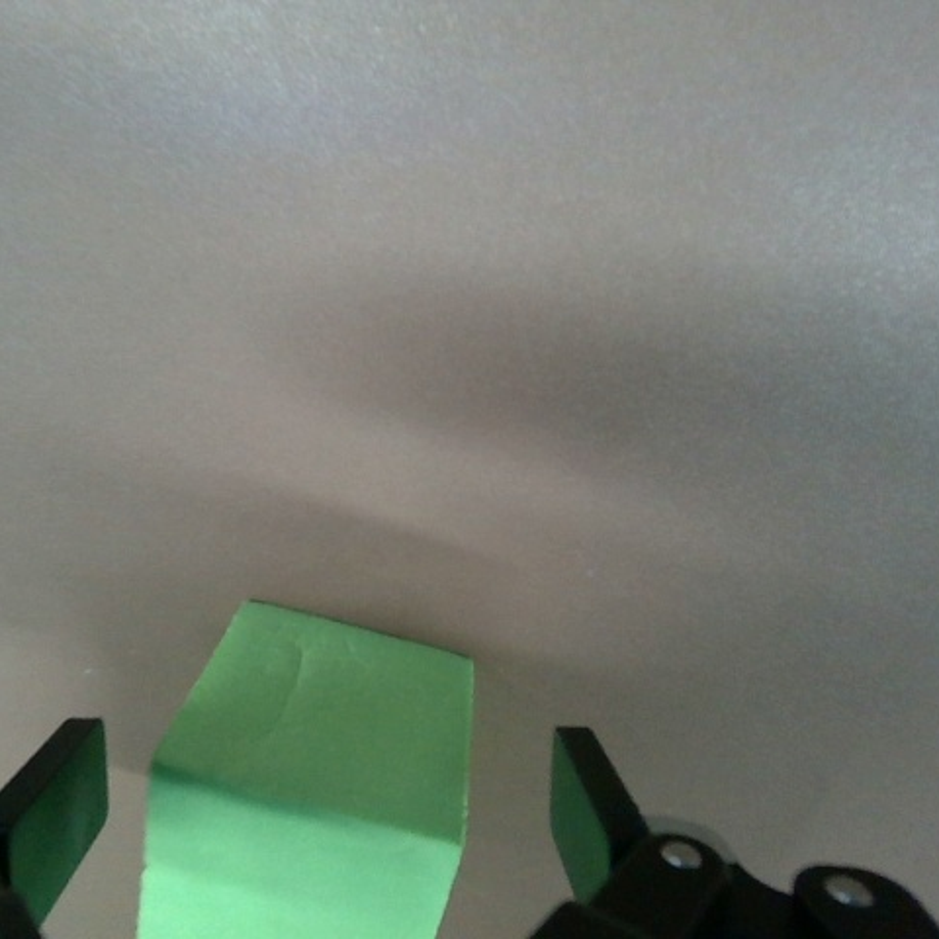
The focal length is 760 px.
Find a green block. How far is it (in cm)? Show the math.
Pixel: (308, 812)
Edge pixels: (153, 767), (467, 791)
Apparent span = sqrt((467 - 153)^2 + (791 - 767)^2) = 315 px
Actual span: about 6.0 cm
Distance = focal length * actual span / apparent span = 760 * 6.0 / 315 = 14.5 cm
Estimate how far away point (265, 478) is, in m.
0.180
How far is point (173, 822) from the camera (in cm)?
14.3
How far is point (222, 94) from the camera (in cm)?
15.1
